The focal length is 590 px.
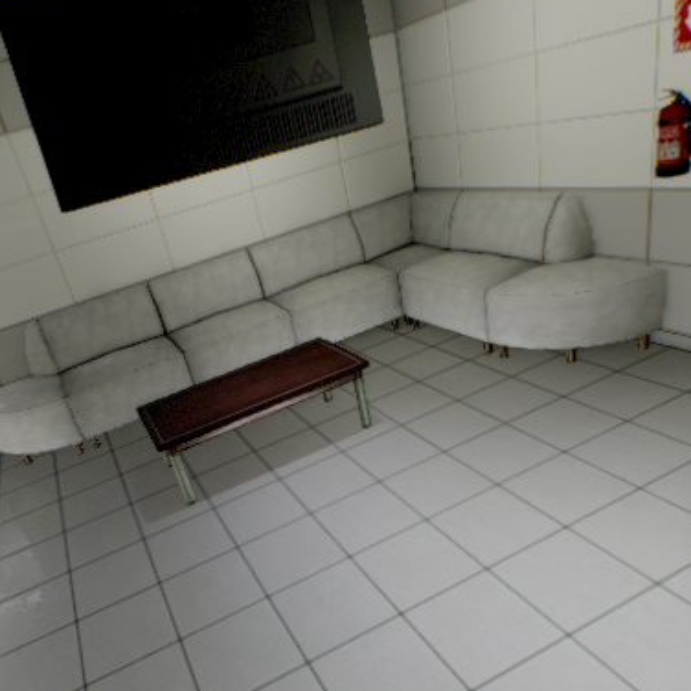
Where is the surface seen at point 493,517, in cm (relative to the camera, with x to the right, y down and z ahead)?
(79, 96, 327)

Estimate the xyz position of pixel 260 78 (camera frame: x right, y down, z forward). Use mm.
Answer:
(-383, -1103, 2626)

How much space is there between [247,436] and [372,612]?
2196 millimetres

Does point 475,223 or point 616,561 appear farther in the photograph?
point 475,223

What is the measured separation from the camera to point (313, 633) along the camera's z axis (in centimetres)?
267

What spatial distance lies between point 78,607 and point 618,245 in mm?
4602

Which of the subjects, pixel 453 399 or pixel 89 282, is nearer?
pixel 453 399

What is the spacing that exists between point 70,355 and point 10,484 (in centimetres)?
128

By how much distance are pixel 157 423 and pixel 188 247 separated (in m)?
2.40

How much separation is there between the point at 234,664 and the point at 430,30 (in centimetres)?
565

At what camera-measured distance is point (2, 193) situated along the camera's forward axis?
4916mm

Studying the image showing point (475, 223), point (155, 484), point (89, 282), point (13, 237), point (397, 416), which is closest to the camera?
point (155, 484)

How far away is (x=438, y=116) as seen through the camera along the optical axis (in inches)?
246

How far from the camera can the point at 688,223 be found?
4.43 m

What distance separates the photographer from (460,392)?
4698mm

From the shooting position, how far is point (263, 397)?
158 inches

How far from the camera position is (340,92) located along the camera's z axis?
275cm

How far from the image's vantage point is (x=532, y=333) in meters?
4.78

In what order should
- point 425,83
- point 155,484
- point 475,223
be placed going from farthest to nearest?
point 425,83 → point 475,223 → point 155,484

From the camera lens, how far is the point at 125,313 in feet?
17.8

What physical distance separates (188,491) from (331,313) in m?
2.47

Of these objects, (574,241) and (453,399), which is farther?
(574,241)

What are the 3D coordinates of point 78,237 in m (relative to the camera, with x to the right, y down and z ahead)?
(-2.47, -0.97, 5.29)
